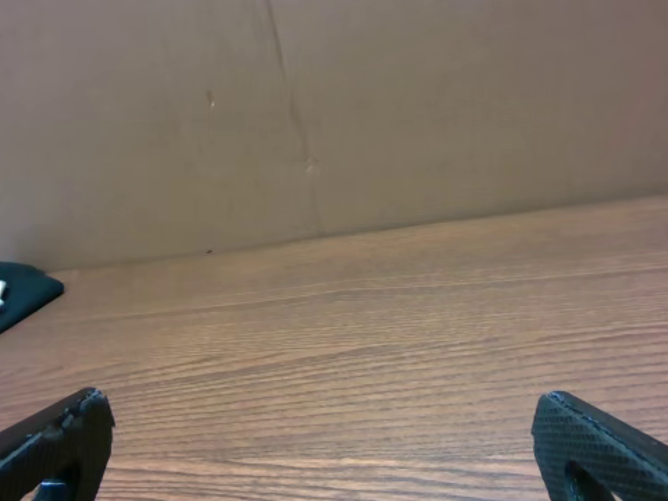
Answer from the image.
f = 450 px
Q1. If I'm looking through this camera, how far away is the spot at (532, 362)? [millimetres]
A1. 356 millimetres or so.

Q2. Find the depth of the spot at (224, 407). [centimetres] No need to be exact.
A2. Somewhere near 38 centimetres.

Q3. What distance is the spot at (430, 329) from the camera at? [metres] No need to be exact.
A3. It's 0.42 metres away.

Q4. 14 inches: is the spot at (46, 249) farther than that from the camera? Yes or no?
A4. yes

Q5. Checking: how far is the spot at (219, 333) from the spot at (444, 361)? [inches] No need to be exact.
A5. It comes to 9 inches.

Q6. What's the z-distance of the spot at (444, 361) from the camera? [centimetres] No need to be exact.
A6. Close to 38 centimetres.

